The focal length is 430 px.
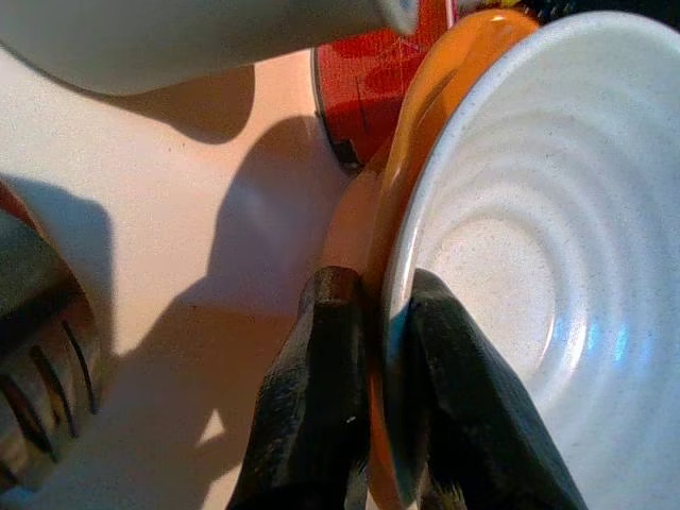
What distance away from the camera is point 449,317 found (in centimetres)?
7.3

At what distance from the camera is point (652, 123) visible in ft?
0.430

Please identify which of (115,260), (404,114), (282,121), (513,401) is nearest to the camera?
(513,401)

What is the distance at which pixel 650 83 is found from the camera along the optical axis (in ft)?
0.384

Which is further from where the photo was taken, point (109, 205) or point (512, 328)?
point (512, 328)

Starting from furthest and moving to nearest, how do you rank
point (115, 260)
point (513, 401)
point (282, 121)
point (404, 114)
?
point (282, 121), point (115, 260), point (404, 114), point (513, 401)

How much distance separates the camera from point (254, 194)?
0.163 metres

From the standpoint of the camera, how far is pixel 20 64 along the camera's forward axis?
0.095m

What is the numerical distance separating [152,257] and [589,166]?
14.3cm

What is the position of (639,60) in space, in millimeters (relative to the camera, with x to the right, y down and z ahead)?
(76, -48, 108)

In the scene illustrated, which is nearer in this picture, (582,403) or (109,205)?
(109,205)

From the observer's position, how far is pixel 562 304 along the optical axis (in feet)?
0.529

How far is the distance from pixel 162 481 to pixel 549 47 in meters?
0.141

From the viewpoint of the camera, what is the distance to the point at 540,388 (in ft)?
0.516

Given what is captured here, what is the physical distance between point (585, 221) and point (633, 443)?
0.259 feet

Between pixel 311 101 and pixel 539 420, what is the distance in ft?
0.683

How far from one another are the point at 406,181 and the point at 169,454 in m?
0.098

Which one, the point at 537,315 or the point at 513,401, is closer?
the point at 513,401

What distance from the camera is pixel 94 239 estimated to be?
0.351ft

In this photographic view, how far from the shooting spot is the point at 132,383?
4.38 inches

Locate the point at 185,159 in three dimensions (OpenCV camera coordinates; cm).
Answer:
(-4.8, -2.8, 13.4)

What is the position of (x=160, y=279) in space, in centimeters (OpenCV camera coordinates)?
(-5.1, 0.9, 12.3)

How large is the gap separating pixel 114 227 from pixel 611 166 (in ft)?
0.512
